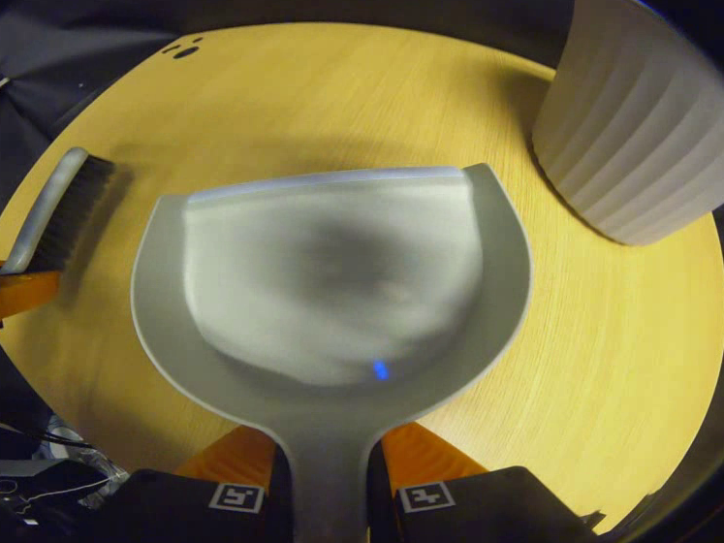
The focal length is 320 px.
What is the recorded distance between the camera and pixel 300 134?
0.796ft

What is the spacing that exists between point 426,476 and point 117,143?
1.442 ft

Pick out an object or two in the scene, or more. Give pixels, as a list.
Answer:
- dustpan (327, 284)
- white ribbed garbage bin (643, 139)

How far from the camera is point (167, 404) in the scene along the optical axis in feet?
0.55

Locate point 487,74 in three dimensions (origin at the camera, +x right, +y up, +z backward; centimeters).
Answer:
(16.2, 26.9, -28.1)

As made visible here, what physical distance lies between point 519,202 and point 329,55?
28.8 cm

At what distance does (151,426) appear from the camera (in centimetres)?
16.1

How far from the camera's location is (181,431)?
16.2cm

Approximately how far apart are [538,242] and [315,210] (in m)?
0.17

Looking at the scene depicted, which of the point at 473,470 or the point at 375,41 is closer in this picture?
the point at 473,470

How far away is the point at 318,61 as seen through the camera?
282 millimetres

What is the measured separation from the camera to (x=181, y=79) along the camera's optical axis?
0.28m

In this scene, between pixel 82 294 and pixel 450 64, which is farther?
pixel 450 64

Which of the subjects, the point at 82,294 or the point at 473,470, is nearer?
the point at 473,470

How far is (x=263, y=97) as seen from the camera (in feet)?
0.86

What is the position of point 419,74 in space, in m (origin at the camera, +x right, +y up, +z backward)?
(0.070, 0.244, -0.272)

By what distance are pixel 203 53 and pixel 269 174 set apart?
0.33 meters

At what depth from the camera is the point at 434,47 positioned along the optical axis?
296mm
